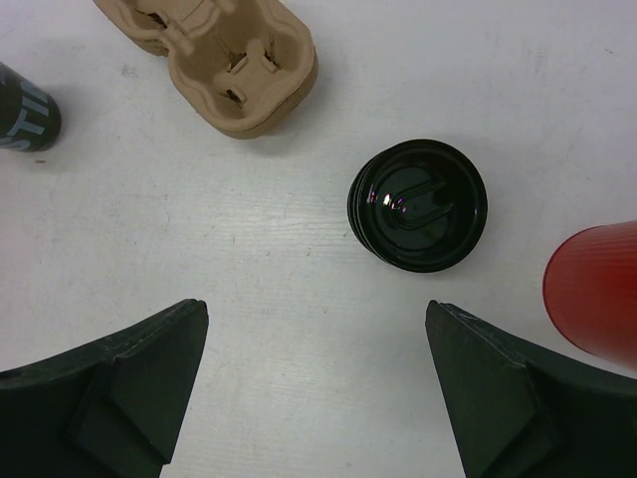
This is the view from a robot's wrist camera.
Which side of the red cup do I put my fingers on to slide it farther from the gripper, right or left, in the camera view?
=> left
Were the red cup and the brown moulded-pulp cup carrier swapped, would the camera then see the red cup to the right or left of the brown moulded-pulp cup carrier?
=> left
